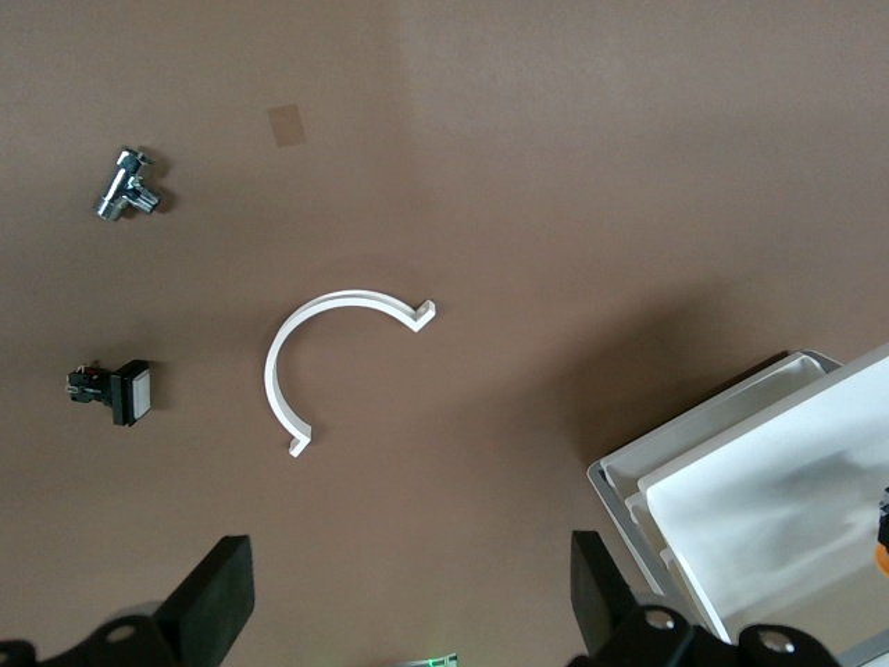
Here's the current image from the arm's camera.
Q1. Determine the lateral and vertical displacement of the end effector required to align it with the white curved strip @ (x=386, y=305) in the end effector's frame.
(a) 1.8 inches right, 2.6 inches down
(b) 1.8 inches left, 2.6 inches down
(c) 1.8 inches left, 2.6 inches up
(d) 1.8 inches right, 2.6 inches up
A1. (c) 1.8 inches left, 2.6 inches up

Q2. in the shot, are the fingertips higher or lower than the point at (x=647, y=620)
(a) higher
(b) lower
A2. (a) higher

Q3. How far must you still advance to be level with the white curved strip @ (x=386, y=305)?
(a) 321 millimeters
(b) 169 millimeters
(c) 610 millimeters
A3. (a) 321 millimeters

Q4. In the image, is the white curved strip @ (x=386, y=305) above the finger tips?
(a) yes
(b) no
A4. (a) yes

